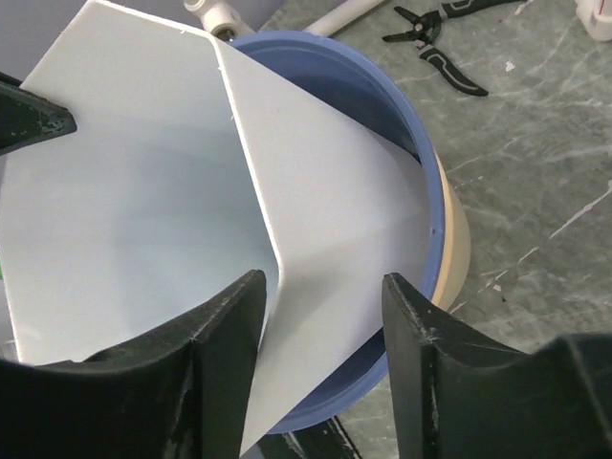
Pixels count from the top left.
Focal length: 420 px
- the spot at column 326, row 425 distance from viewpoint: 20.6 in
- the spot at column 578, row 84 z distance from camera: 17.0 in
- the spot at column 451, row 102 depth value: 19.5 in
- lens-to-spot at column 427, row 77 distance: 20.2 in
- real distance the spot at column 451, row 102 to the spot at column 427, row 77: 1.9 in
